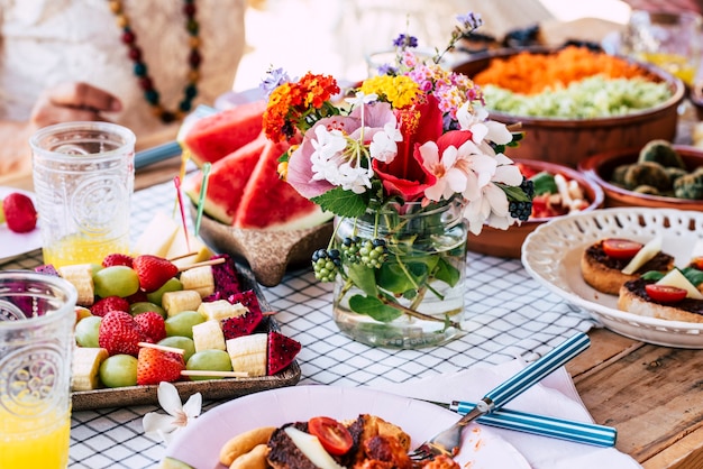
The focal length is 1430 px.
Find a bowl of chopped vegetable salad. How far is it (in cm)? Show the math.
Location: (575, 100)
Edge pixels: (454, 69), (676, 113)
Apparent size = sqrt((676 - 454)^2 + (113 - 69)^2) = 226 px
Physical size ≈ 25.7 cm
Depth = focal length * physical size / apparent size = 1430 * 25.7 / 226 = 162.6 cm
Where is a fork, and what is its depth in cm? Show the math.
Location: (501, 397)
Edge pixels: (416, 460), (584, 334)
Apparent size = sqrt((584 - 416)^2 + (460 - 334)^2) = 210 px
Physical size ≈ 15.9 cm
Depth = focal length * physical size / apparent size = 1430 * 15.9 / 210 = 108.3 cm
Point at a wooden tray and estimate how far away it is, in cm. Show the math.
Location: (202, 385)
Edge pixels: (74, 410), (297, 362)
Apparent size = sqrt((297 - 74)^2 + (410 - 362)^2) = 228 px
Physical size ≈ 17.2 cm
Depth = focal length * physical size / apparent size = 1430 * 17.2 / 228 = 107.9 cm
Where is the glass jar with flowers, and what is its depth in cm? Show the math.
Location: (398, 189)
Edge pixels: (395, 40), (422, 346)
Apparent size = sqrt((422 - 395)^2 + (346 - 40)^2) = 307 px
Physical size ≈ 24.0 cm
Depth = focal length * physical size / apparent size = 1430 * 24.0 / 307 = 111.8 cm
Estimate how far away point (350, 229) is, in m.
1.153
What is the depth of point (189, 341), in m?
1.116
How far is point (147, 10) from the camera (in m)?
1.793
